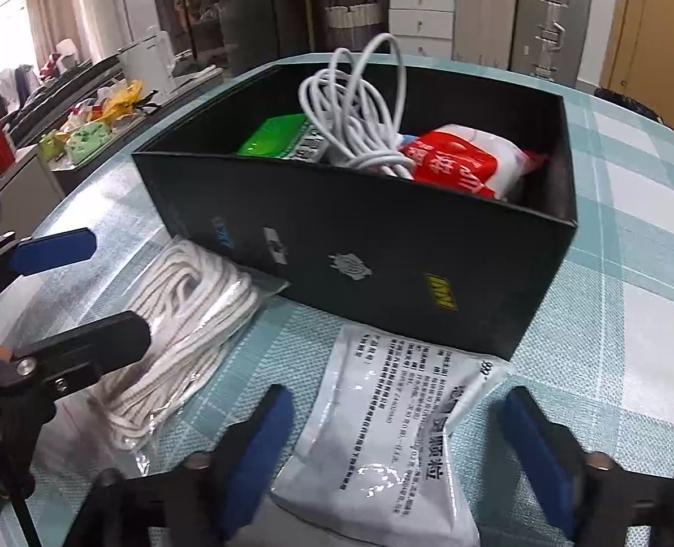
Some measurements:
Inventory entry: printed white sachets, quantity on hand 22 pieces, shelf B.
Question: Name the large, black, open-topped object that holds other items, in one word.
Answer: Box

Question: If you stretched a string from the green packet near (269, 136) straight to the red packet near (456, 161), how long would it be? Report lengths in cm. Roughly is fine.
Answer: roughly 10 cm

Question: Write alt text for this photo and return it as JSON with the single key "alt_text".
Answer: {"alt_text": "A black open box holding a white cable and colorful packets on a checked tablecloth, with a bagged white cord and a printed white packet in front of it and dark gripper fingers at the edges."}

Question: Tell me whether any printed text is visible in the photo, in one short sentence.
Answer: Yes, printed text is visible in the photo.

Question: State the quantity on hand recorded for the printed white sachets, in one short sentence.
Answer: The recorded quantity on hand is 22 pieces.

